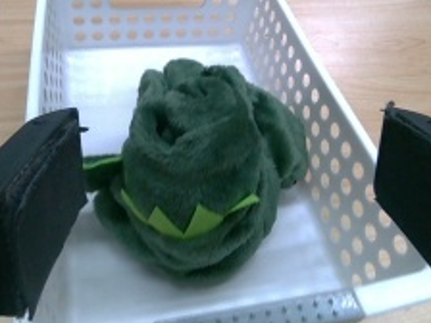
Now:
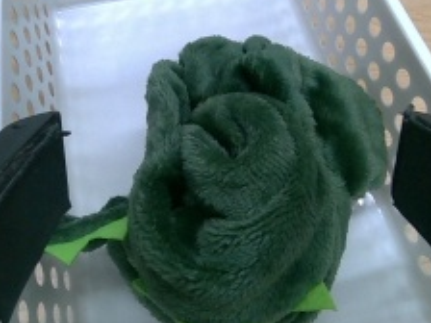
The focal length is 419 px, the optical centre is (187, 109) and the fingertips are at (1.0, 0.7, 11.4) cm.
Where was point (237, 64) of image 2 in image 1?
[203, 70]
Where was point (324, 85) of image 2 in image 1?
[262, 100]
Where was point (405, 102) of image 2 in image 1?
[326, 130]
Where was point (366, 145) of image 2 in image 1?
[290, 139]
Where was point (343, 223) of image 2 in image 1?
[272, 195]
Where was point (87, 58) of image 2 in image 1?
[89, 85]
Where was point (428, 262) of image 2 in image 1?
[336, 232]
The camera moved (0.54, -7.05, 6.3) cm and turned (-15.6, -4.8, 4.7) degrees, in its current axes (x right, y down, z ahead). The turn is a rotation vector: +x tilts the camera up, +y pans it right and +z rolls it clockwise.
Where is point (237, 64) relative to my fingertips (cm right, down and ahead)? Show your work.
Match in image 1: (203, 70)
Lens distortion: small
Corrected for the turn = (203, 70) rotated by (15.6, 4.8, -4.7) degrees = (232, -55)
Parallax in y = -55 − 64 = -119 px
Pixels from centre = -55 − 109 = -164 px
Depth = (focal length × move down − pixels from centre × move ahead) / parallax = (419 × (-7.05) − (-164) × 6.3) / (-119) = (-2953.95 − (-1033.2)) / (-119) = -1920.75 / (-119) = 16.1 cm
Right of the camera = (x − centre x) × depth / focal length = (237 − 187) × 16.1 / 419 = 1.9 cm
Down from the camera = (y − centre y) × depth / focal length = (64 − 109) × 16.1 / 419 = -1.7 cm
From the fingertips = (right, down, depth) − fingertips = (1.9, -1.7, 16.1) − (1.0, 0.7, 11.4) = (0.9, -2.4, 4.7) cm
Between the fingers? no
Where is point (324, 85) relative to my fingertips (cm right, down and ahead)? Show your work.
Match in image 1: (262, 100)
Lens distortion: small
Corrected for the turn = (262, 100) rotated by (15.6, 4.8, -4.7) degrees = (298, -27)
Parallax in y = -27 − 85 = -112 px
Pixels from centre = -27 − 109 = -136 px
Depth = (focal length × move down − pixels from centre × move ahead) / parallax = (419 × (-7.05) − (-136) × 6.3) / (-112) = (-2953.95 − (-856.8)) / (-112) = -2097.15 / (-112) = 18.7 cm
Right of the camera = (x − centre x) × depth / focal length = (324 − 187) × 18.7 / 419 = 6.1 cm
Down from the camera = (y − centre y) × depth / focal length = (85 − 109) × 18.7 / 419 = -1.1 cm
From the fingertips = (right, down, depth) − fingertips = (6.1, -1.1, 18.7) − (1.0, 0.7, 11.4) = (5.1, -1.8, 7.3) cm
Between the fingers? no
